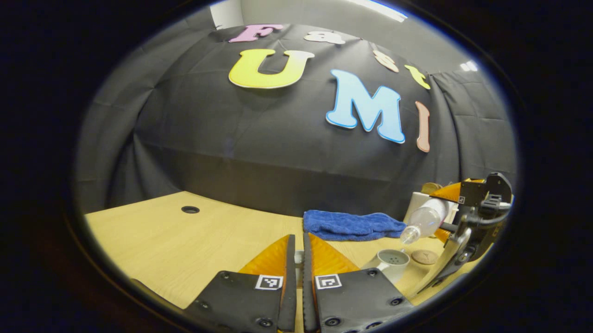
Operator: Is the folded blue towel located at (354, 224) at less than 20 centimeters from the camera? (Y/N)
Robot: N.
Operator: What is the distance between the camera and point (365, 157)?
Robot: Approximately 52.3 centimeters.
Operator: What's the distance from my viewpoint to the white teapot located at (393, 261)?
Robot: Approximately 17.1 centimeters.
